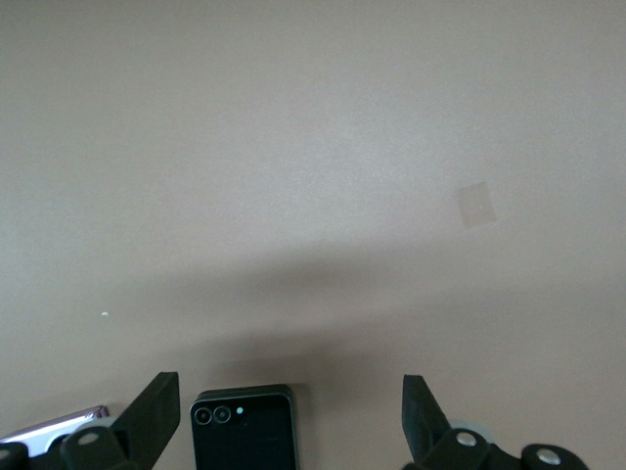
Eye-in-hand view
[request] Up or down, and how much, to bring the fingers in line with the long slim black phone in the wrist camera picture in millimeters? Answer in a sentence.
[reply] Shift 77 mm down to line up.
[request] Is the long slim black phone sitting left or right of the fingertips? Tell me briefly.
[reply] Left, as far as I can tell.
